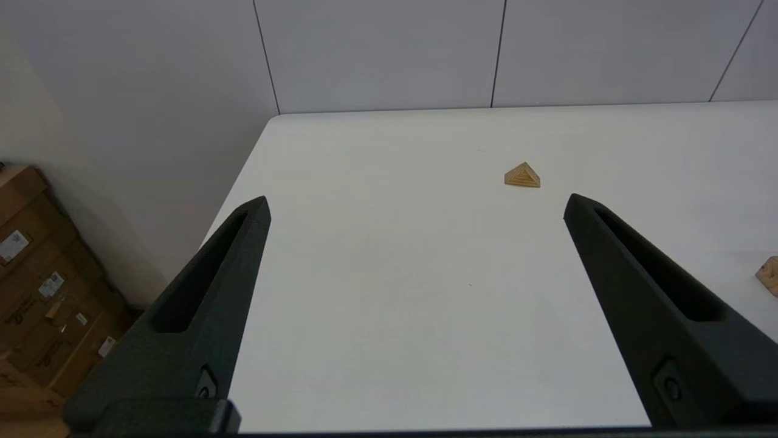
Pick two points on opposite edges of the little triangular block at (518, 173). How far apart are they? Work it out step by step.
Actual span: about 4.1 cm
Opposite edges: (507, 172), (537, 175)
Apparent span = sqrt((537 - 507)^2 + (175 - 172)^2) = 30 px
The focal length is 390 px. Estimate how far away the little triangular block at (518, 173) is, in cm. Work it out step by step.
Depth = focal length * actual span / apparent span = 390 * 4.1 / 30 = 53.3 cm
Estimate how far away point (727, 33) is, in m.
0.637
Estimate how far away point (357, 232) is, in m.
0.477
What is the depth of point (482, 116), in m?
0.702
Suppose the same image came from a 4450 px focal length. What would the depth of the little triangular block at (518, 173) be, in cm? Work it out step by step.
Depth = focal length * actual span / apparent span = 4450 * 4.1 / 30 = 608.2 cm
